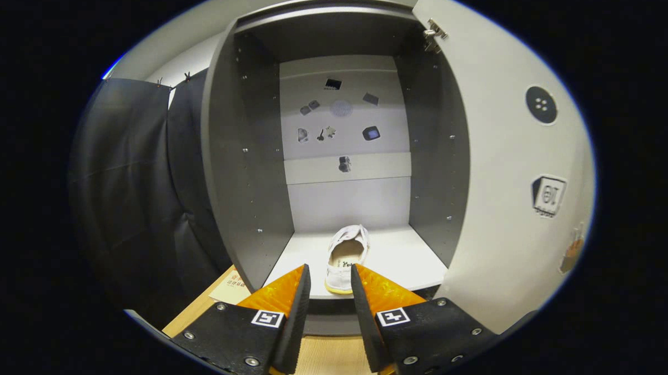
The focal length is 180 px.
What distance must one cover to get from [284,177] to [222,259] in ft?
2.503

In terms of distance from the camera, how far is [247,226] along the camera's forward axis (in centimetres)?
27.6

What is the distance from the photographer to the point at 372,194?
502mm

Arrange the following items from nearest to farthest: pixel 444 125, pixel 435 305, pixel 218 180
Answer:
pixel 435 305
pixel 218 180
pixel 444 125

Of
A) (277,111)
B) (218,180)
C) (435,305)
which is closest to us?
(435,305)

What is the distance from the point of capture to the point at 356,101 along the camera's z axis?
0.468 meters

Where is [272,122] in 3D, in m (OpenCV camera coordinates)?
(-0.156, -0.192, 0.423)

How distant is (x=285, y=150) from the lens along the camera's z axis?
49.7 centimetres

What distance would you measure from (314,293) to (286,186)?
33.7 cm

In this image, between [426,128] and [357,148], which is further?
[357,148]

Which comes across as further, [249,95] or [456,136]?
[249,95]

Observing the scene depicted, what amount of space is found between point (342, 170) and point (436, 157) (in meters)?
0.252

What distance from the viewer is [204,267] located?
2.532ft

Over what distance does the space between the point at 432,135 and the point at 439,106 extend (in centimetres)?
7.6

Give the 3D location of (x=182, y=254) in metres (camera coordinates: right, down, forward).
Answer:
(-0.856, 0.434, 0.691)

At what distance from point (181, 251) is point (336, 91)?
1.164 m

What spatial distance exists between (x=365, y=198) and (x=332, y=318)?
388mm

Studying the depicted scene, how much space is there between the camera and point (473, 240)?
0.608ft

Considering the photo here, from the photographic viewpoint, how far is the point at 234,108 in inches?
9.59

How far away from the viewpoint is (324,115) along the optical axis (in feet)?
1.577

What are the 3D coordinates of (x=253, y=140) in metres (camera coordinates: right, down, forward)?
(-0.156, -0.107, 0.319)

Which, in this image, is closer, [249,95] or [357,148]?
[249,95]

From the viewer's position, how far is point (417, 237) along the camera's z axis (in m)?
0.422
